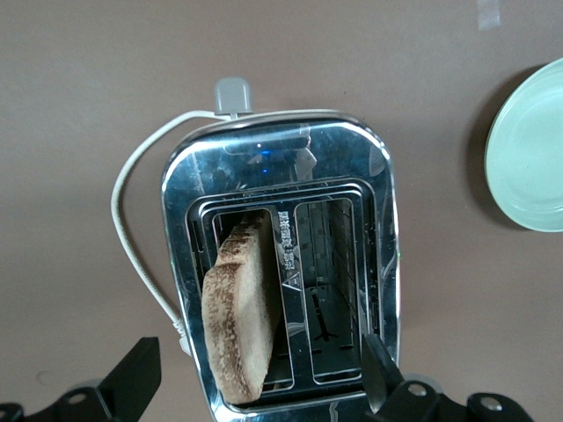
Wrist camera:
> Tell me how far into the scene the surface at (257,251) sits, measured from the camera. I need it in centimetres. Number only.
22.8
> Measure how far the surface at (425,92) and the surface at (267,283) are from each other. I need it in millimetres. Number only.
285
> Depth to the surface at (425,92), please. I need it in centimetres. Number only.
37.6
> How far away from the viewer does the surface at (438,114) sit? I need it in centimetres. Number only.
38.3
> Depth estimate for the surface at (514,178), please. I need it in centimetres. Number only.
40.0
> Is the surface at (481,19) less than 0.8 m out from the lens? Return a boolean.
True
